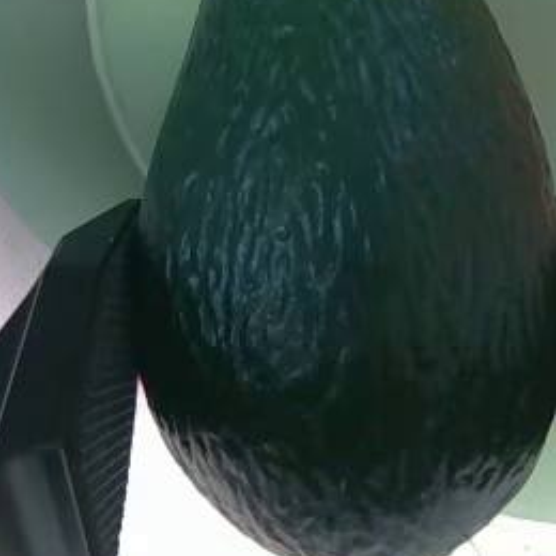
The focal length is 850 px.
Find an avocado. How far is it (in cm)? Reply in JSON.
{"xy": [349, 261], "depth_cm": 8.9}
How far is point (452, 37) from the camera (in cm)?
9.7
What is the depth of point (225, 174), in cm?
9.4
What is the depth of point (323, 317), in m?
0.09
